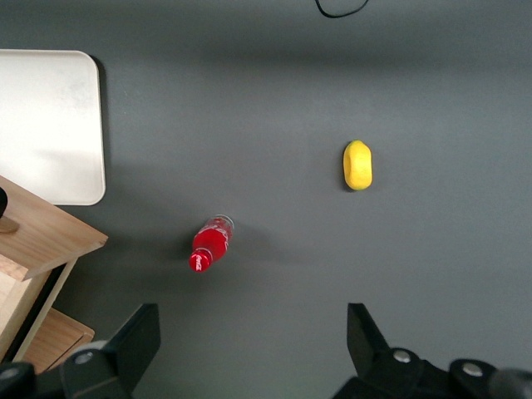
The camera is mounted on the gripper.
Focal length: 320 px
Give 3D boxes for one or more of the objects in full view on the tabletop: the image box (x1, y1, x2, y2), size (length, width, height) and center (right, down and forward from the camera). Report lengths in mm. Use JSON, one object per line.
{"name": "red soda bottle", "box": [189, 214, 234, 273], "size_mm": [46, 43, 190], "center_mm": [-81, 56, 510]}
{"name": "yellow sponge", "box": [343, 140, 372, 190], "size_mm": [83, 41, 52], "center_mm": [158, -59, 561]}

